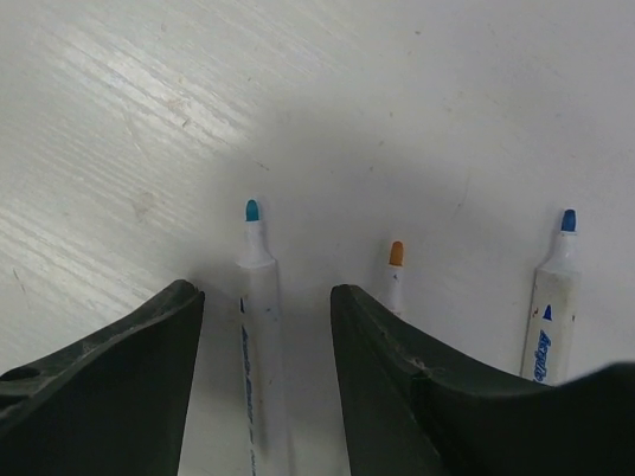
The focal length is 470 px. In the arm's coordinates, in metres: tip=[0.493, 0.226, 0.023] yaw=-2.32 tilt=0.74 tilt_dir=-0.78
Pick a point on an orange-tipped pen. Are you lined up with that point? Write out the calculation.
Orange-tipped pen: at (397, 250)
Where the gripper would land if lowered vertically: (264, 293)
Offset right in the picture ≈ 0.041 m
Offset up in the picture ≈ 0.015 m
Picture right, in the arm's axes = (cos(yaw), sin(yaw)) = (cos(-2.32), sin(-2.32)) = (-0.681, -0.732)
Picture up, in the arm's axes = (-sin(yaw), cos(yaw)) = (0.732, -0.681)
Move = offset right × picture right + offset up × picture up = 0.041 × (-0.681, -0.732) + 0.015 × (0.732, -0.681) = (-0.017, -0.040) m
Target = tip + move = (0.493, 0.226) + (-0.017, -0.040) = (0.476, 0.186) m
Length of the move = √((-0.017)² + (-0.040)²) = 0.043 m
Lined up (within 0.02 m)? 0.043 ≥ 0.02, so no
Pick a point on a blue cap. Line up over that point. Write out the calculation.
Blue cap: at (568, 220)
Where the gripper would land if lowered vertically: (264, 293)
Offset right in the picture ≈ 0.096 m
Offset up in the picture ≈ 0.025 m
Picture right, in the arm's axes = (cos(yaw), sin(yaw)) = (cos(-2.32), sin(-2.32)) = (-0.681, -0.732)
Picture up, in the arm's axes = (-sin(yaw), cos(yaw)) = (0.732, -0.681)
Move = offset right × picture right + offset up × picture up = 0.096 × (-0.681, -0.732) + 0.025 × (0.732, -0.681) = (-0.047, -0.087) m
Target = tip + move = (0.493, 0.226) + (-0.047, -0.087) = (0.446, 0.139) m
Length of the move = √((-0.047)² + (-0.087)²) = 0.099 m
Lined up already (within 0.02 m)? 0.099 ≥ 0.02, so no
